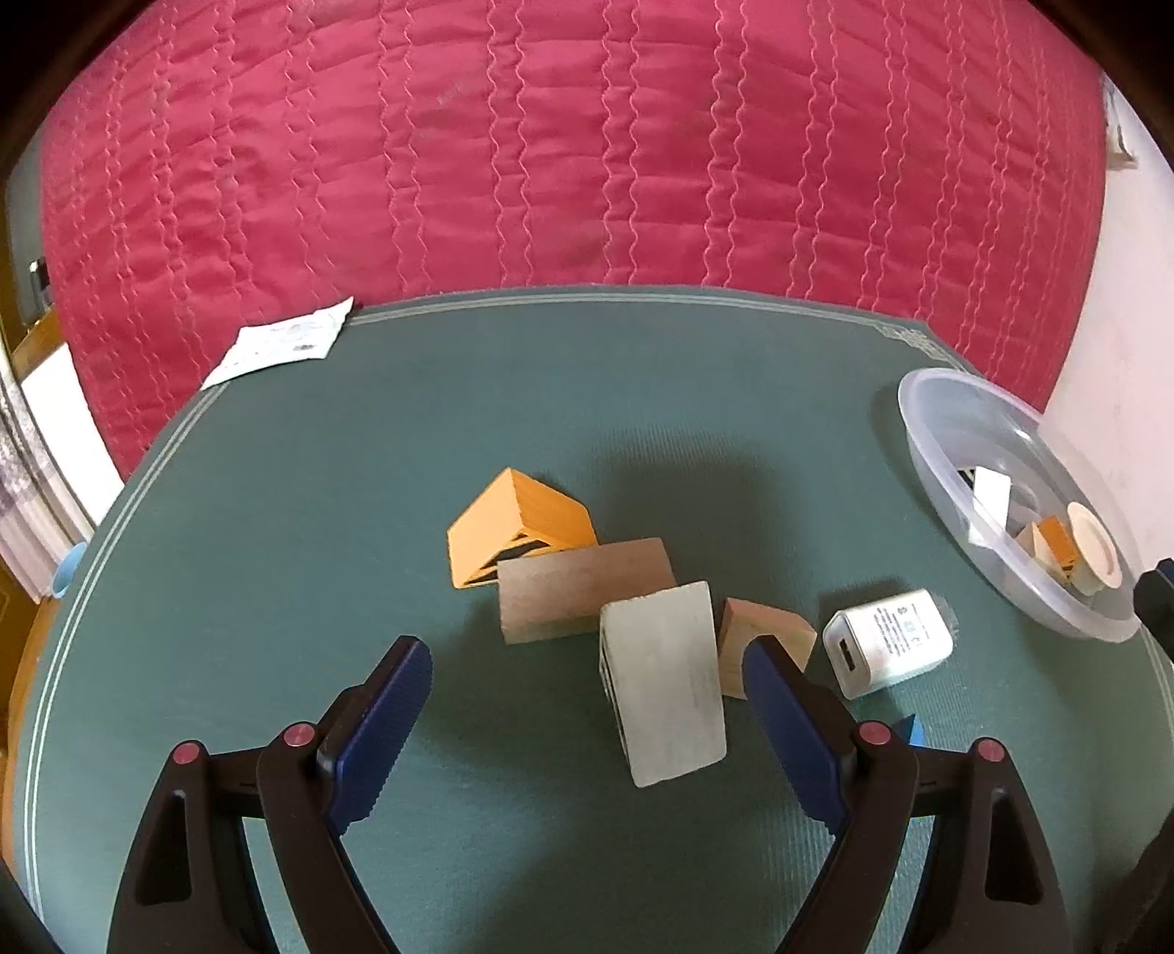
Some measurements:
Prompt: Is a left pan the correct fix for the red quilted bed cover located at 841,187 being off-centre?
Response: No

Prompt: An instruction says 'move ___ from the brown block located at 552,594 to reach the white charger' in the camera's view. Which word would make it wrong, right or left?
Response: Left

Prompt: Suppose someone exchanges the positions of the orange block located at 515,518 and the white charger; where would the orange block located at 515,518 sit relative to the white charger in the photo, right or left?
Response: Right

